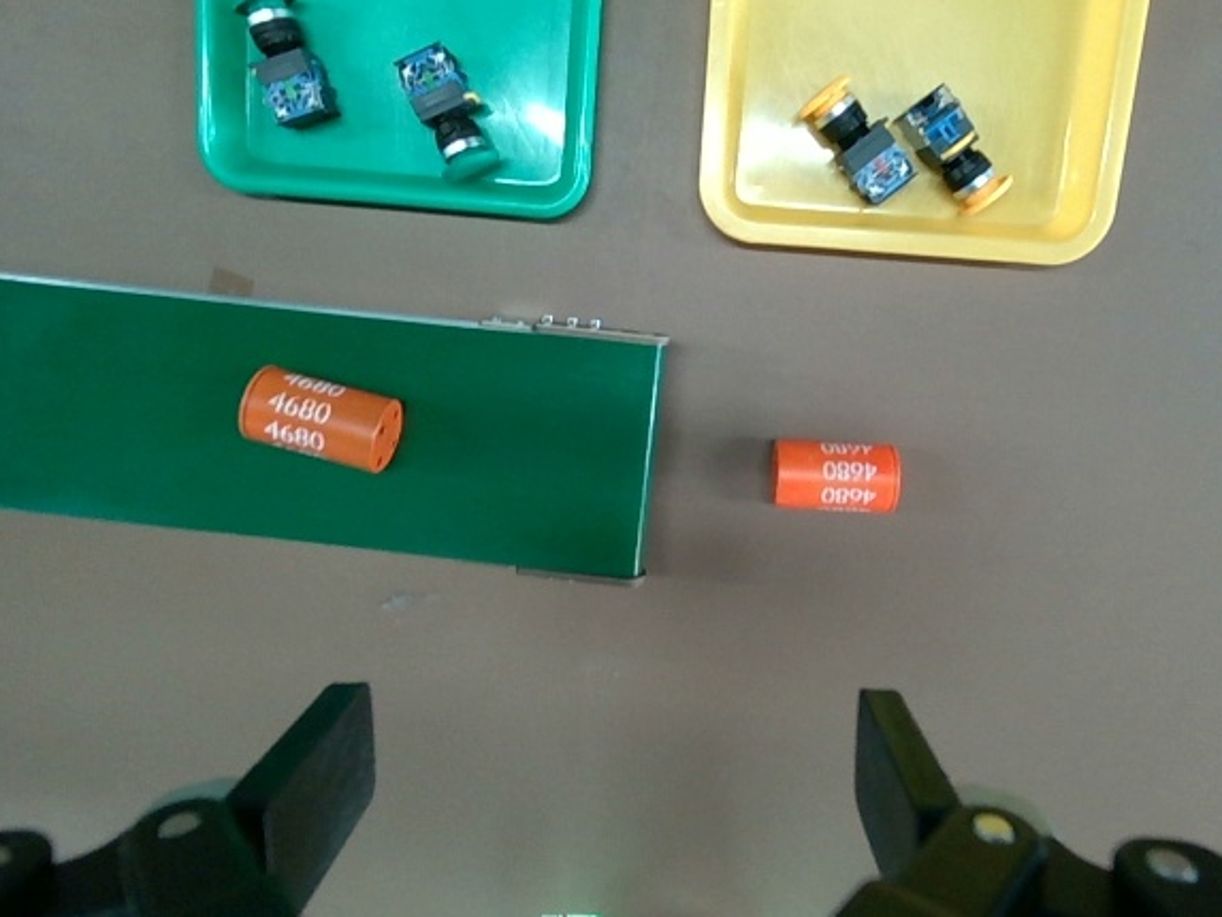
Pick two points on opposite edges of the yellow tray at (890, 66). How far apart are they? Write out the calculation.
Actual size ≈ 26.6 cm
Edges: (706, 55), (1136, 82)
Size in the image = √((1136 - 706)² + (82 - 55)²) = 431 px
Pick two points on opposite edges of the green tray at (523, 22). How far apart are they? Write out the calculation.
Actual size ≈ 25.5 cm
Edges: (197, 57), (598, 57)
Size in the image = 598 - 197 = 401 px
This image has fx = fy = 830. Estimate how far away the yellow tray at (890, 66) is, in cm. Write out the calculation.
Depth = focal length · actual size / size in the image = 830 · 26.6 / 431 = 51.2 cm
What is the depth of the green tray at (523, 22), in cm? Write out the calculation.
Depth = focal length · actual size / size in the image = 830 · 25.5 / 401 = 52.8 cm
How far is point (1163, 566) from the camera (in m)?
0.59
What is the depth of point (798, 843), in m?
0.64
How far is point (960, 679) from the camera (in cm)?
61.2
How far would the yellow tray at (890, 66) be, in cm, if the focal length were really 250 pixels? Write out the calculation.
Depth = focal length · actual size / size in the image = 250 · 26.6 / 431 = 15.4 cm
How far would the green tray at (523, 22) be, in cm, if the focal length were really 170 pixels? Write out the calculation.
Depth = focal length · actual size / size in the image = 170 · 25.5 / 401 = 10.8 cm
